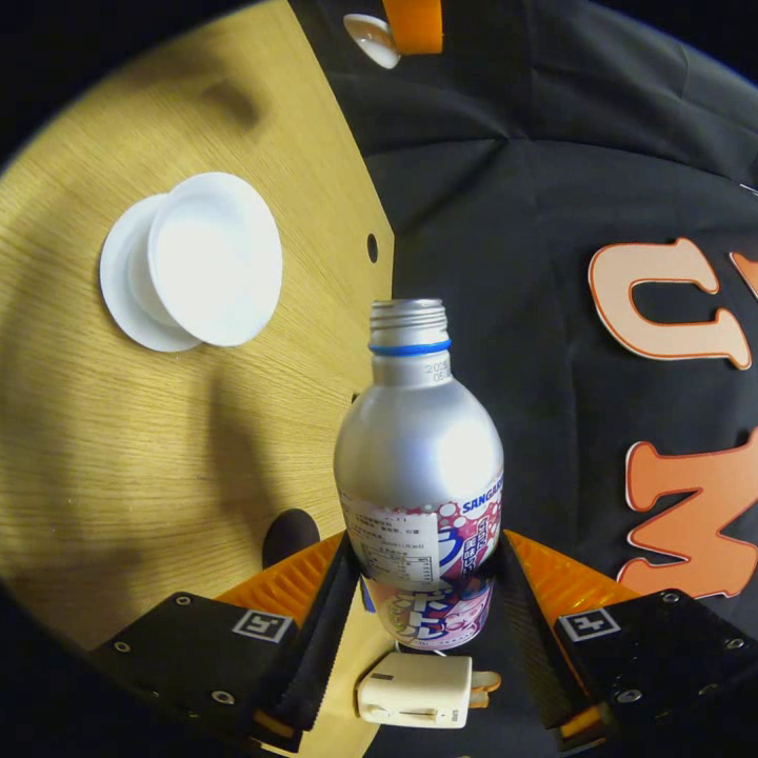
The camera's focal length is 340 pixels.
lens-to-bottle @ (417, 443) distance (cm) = 9.5
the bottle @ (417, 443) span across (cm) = 5.3
